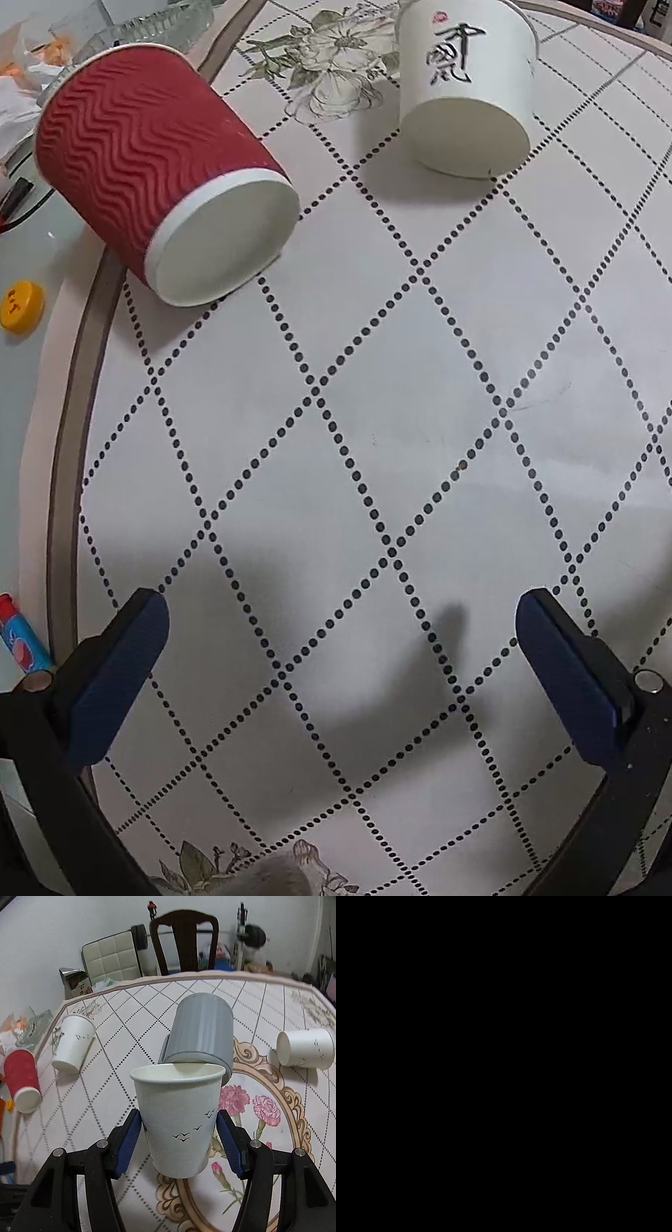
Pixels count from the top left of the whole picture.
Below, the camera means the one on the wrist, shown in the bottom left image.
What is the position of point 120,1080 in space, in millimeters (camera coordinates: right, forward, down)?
(-60, 195, 20)

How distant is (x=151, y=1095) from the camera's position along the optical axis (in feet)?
0.287

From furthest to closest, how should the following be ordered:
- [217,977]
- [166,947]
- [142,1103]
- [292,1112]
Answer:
[166,947] → [217,977] → [292,1112] → [142,1103]

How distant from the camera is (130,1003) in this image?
296mm

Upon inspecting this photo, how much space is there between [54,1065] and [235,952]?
2.134 m

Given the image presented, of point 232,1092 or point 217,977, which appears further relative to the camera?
point 217,977

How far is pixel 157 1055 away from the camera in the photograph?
0.209 meters

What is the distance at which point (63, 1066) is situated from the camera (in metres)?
0.198

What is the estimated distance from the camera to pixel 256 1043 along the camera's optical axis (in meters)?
0.204

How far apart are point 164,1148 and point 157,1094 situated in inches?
1.58

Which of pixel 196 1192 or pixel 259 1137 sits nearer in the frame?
pixel 196 1192

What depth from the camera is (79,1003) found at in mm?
341

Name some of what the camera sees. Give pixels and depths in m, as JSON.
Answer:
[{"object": "grey mug", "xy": [200, 1033], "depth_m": 0.128}, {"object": "floral tablecloth", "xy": [283, 1129], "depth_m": 0.132}, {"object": "white paper cup", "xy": [178, 1116], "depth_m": 0.086}]

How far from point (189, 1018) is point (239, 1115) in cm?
11.3

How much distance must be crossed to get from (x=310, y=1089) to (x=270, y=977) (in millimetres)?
350

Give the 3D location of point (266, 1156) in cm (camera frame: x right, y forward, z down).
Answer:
(4.6, 5.5, 4.3)

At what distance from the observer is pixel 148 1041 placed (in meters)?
0.227

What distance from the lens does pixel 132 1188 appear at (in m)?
0.120
